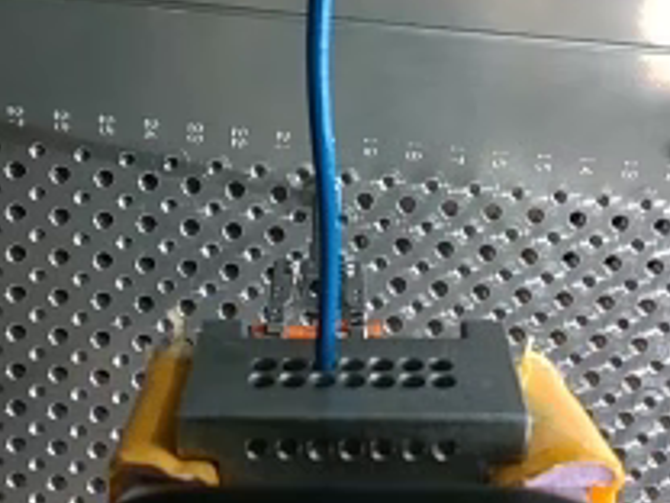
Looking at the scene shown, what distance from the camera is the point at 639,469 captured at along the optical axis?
494 mm

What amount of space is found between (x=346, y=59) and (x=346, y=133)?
3.3 cm

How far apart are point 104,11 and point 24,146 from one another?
7.2cm

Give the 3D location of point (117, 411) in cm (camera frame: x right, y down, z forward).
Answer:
(-10.7, 7.9, 48.0)

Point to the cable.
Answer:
[323,104]

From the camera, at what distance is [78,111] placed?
0.435 meters

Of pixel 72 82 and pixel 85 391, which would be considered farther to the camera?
pixel 85 391

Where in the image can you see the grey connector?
(355, 391)

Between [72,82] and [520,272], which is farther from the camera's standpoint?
[520,272]

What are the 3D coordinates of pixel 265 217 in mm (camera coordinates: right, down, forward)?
(-32, -16, 450)

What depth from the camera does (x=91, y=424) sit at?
18.98 inches

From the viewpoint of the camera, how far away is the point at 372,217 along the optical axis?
45.1cm

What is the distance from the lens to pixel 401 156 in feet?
1.450

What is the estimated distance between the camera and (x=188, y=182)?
1.469 feet

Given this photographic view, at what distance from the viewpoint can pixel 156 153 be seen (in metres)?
0.441

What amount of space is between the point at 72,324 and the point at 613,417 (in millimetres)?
270

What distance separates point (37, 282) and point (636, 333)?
0.288m

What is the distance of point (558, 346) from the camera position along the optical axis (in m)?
0.472

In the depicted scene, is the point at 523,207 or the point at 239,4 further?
the point at 523,207
